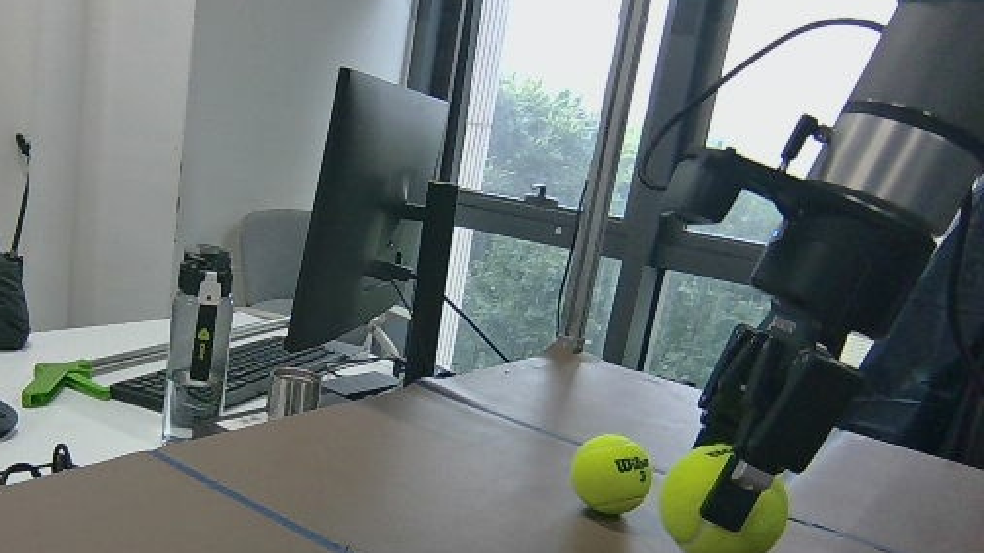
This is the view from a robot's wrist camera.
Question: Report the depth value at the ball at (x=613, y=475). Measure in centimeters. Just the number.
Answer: 75.4

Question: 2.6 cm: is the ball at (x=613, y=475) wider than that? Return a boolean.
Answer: True

